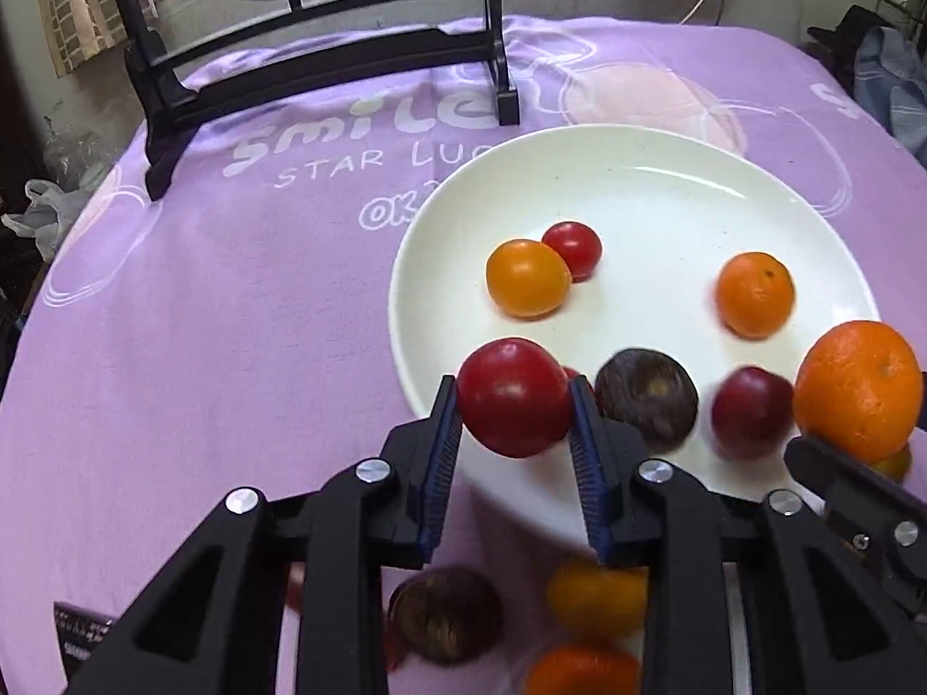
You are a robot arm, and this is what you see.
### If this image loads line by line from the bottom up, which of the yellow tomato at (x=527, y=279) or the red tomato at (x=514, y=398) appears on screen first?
The red tomato.

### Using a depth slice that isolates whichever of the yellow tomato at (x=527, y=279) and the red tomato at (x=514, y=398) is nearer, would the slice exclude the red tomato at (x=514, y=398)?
No.

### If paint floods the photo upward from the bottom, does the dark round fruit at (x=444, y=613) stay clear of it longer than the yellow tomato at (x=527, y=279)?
No.

